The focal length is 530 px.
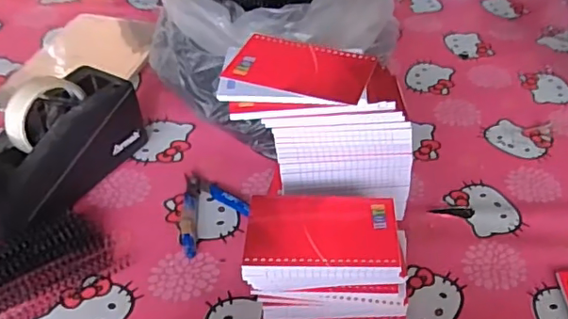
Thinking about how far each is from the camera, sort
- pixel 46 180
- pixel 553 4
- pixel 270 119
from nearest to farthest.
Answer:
pixel 270 119 → pixel 46 180 → pixel 553 4

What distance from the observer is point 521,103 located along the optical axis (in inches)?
29.40

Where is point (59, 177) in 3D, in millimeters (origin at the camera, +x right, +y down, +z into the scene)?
(-233, 20, 611)

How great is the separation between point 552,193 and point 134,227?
48.6 cm

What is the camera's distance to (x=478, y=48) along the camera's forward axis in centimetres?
85.9

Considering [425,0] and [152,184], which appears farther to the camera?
[425,0]

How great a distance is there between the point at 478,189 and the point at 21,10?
841 mm

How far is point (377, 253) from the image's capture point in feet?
1.444

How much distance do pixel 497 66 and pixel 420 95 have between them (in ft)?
0.512

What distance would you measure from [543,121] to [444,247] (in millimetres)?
288

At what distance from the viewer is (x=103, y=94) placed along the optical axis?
636mm

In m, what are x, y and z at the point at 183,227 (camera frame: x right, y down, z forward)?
(-0.104, 0.073, 0.591)

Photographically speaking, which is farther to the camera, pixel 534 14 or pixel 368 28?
pixel 534 14

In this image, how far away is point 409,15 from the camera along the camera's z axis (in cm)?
94.3

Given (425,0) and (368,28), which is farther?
(425,0)

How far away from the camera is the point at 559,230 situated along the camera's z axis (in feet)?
1.867

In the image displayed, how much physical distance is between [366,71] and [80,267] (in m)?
0.345

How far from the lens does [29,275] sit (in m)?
0.560

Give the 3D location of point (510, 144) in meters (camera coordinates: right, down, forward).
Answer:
(0.303, -0.020, 0.680)

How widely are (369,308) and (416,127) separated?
31.3 cm

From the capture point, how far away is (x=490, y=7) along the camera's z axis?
965mm

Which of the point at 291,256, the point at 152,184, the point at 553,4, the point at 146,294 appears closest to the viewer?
the point at 291,256

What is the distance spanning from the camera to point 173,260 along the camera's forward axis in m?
0.574
